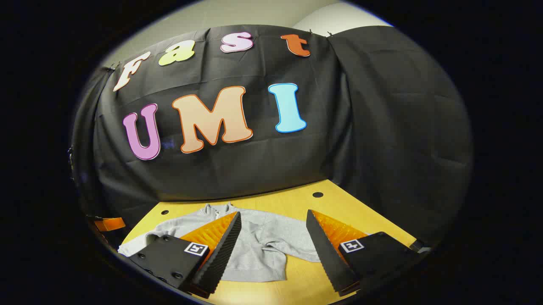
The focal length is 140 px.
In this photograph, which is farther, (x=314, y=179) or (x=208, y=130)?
(x=314, y=179)

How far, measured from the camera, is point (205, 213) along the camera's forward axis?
0.541m

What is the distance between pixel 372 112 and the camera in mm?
623

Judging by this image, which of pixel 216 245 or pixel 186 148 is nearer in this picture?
pixel 216 245

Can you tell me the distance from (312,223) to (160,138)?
29.21 inches

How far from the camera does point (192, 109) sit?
1.758 feet

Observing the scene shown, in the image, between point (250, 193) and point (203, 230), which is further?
point (250, 193)

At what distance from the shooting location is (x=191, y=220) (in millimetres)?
485

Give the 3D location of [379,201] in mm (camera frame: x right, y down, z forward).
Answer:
(720, 342, 649)

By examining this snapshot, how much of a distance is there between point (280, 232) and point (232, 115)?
1.967 feet

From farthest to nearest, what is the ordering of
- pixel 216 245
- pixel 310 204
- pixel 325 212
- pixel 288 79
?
pixel 288 79
pixel 310 204
pixel 325 212
pixel 216 245

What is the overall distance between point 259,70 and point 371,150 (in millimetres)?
853

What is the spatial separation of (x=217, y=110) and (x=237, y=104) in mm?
100

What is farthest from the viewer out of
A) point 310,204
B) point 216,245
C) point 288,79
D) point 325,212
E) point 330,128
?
point 330,128

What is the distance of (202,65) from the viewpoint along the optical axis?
19.85 inches

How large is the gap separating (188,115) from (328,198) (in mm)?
802

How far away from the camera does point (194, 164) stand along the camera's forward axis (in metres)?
0.607

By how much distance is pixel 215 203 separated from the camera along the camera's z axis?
0.645 metres

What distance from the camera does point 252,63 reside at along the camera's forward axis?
57.7 centimetres

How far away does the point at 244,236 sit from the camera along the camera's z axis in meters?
0.380

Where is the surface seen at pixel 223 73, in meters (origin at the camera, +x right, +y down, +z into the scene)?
(-0.250, -0.481, 0.549)

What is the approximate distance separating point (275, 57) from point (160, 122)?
2.490ft

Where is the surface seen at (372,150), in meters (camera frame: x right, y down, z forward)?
(0.630, -0.042, 0.684)
